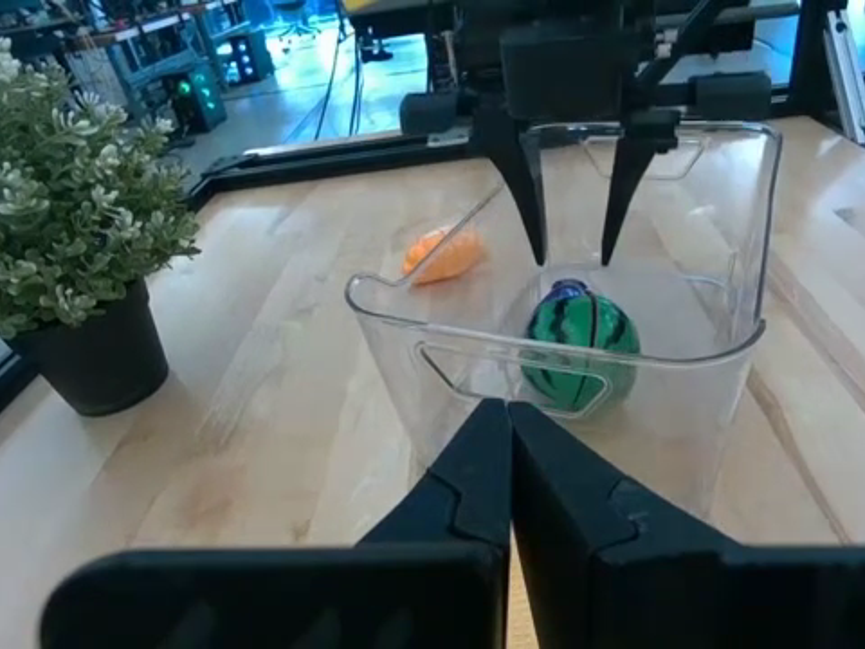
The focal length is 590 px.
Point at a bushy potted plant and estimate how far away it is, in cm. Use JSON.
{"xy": [35, 215], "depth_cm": 28.0}
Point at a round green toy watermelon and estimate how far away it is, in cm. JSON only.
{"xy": [575, 318], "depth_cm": 29.4}
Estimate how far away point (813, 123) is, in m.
0.640
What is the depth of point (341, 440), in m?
0.339
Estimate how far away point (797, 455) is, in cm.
28.1
